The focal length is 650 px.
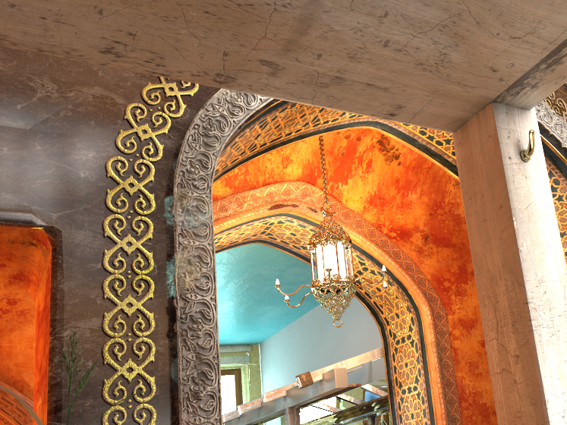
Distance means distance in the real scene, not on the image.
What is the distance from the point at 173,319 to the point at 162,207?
0.66 metres

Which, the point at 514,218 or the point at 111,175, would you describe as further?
the point at 111,175

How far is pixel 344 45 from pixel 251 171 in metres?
5.90

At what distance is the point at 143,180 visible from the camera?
158 inches

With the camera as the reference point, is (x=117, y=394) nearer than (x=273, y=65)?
No

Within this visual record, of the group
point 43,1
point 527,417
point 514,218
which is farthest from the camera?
point 514,218

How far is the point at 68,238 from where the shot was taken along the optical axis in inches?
148

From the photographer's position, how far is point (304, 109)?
204 inches

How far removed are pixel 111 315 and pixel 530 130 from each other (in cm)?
240

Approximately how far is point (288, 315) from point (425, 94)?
36.9 feet

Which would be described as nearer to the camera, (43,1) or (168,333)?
(43,1)

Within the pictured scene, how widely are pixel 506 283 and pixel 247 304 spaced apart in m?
10.2

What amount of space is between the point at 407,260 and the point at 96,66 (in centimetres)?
512

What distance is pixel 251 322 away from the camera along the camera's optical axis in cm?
1346

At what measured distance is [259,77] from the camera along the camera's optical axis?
6.85 ft

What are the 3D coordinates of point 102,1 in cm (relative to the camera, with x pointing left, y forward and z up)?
(42, 179, 50)

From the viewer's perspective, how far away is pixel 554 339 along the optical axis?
195 centimetres

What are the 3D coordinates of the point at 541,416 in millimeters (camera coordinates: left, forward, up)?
(-790, 1848, -631)

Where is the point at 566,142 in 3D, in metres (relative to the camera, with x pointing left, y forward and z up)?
(-2.47, 5.46, 0.66)

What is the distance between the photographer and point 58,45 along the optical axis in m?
1.94

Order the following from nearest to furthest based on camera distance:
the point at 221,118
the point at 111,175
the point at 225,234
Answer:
the point at 111,175
the point at 221,118
the point at 225,234

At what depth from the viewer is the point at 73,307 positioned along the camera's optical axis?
3620mm

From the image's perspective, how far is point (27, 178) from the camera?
3.81 metres
